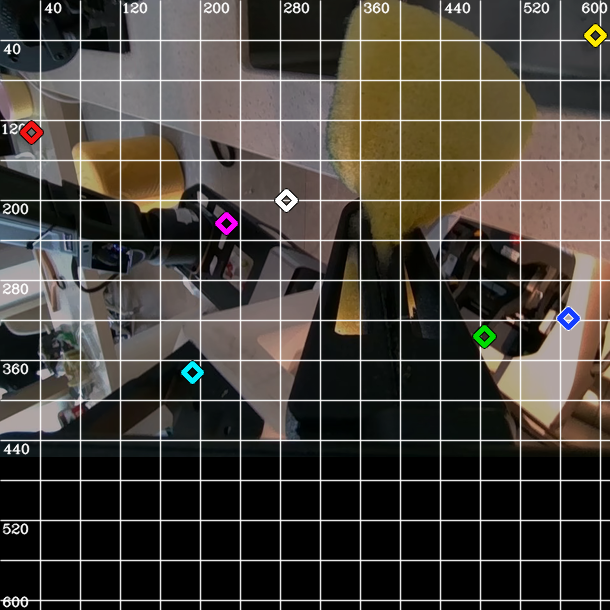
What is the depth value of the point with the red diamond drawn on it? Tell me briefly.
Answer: Around 118.3 centimetres.
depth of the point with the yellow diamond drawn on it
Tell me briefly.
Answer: Around 39.8 centimetres.
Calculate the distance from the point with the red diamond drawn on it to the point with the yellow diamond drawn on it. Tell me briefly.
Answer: Approximately 131.6 centimetres.
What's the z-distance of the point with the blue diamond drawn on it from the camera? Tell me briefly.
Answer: Close to 87.1 centimetres.
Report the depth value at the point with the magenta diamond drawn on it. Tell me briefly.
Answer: Estimated at 64.0 centimetres.
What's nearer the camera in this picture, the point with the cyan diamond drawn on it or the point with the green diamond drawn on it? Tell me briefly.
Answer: It looks like the point with the cyan diamond drawn on it is nearer.
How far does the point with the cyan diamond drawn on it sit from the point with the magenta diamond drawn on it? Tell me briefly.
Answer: 35.9 centimetres
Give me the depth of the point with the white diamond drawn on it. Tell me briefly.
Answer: I'd say 180.1 centimetres.
